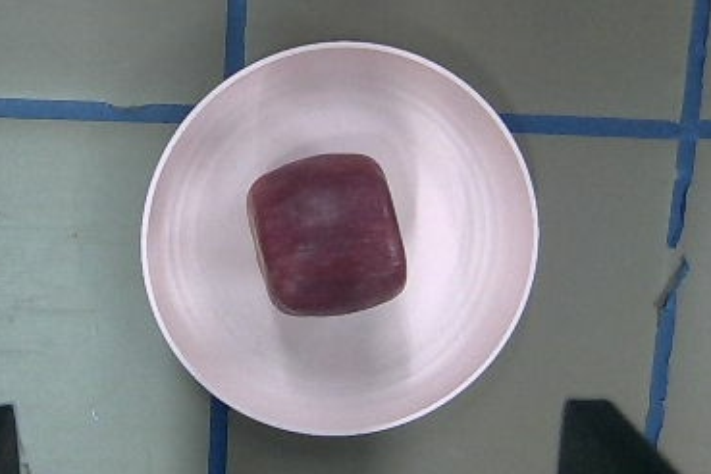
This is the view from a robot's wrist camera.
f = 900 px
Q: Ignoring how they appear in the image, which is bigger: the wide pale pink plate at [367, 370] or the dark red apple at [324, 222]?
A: The wide pale pink plate
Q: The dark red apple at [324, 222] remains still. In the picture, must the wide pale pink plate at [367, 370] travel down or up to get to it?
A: Up
